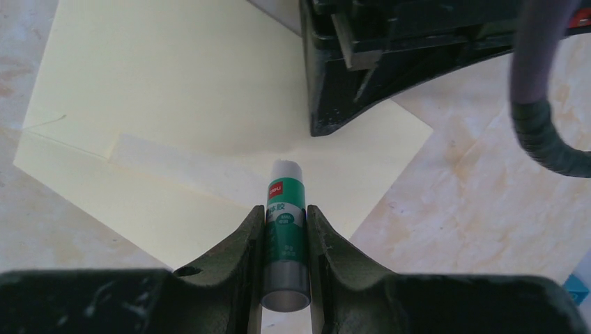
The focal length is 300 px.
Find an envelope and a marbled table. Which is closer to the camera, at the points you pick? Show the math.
Envelope: pixel (160, 90), depth ≈ 15.7 cm
Marbled table: pixel (488, 194), depth ≈ 26.9 cm
Compare the depths: 15.7 < 26.9
Closer: envelope
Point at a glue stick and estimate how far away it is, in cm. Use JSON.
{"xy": [284, 243], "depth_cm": 12.2}
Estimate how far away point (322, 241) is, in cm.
9.7
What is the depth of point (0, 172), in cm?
15.7
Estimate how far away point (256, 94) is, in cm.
17.1
